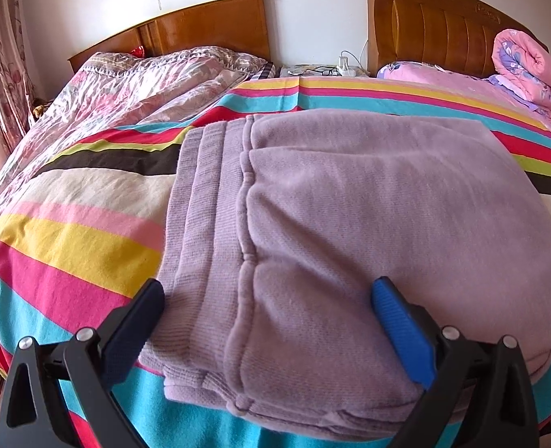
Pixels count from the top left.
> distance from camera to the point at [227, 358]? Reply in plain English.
It's 79 millimetres away.
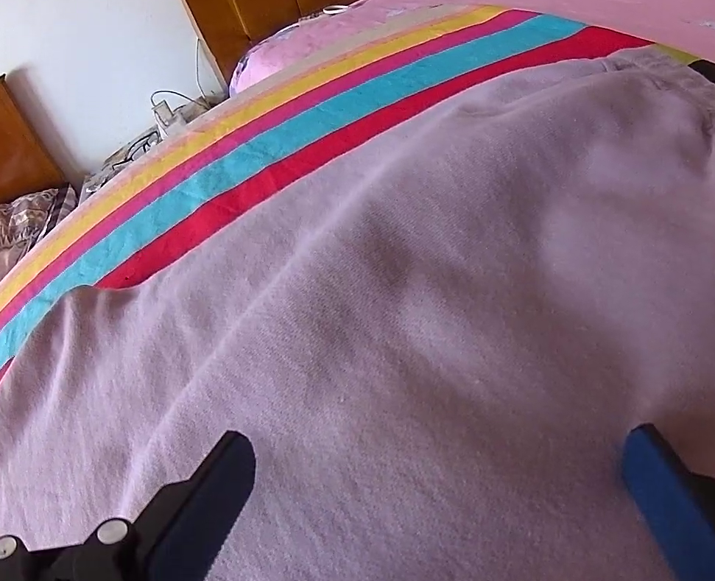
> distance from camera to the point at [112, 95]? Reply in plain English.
It's 1220 millimetres away.
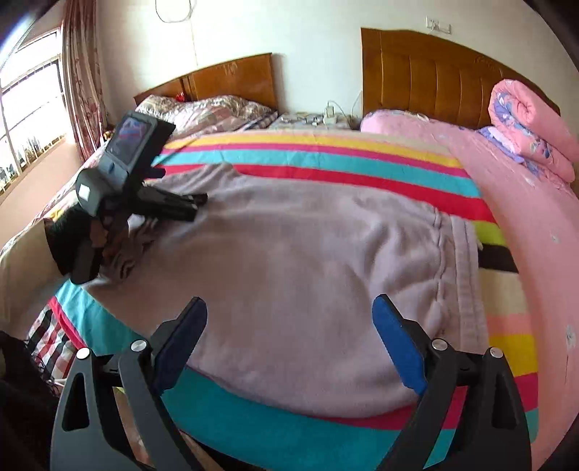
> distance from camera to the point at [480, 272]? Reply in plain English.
It's 178 millimetres away.
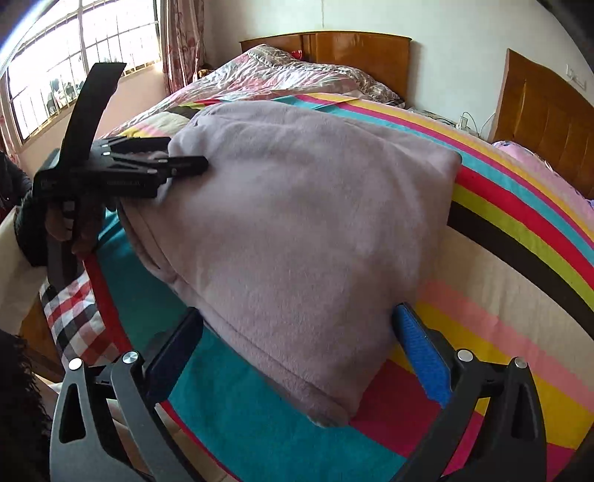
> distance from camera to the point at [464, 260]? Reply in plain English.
It's 147 millimetres away.
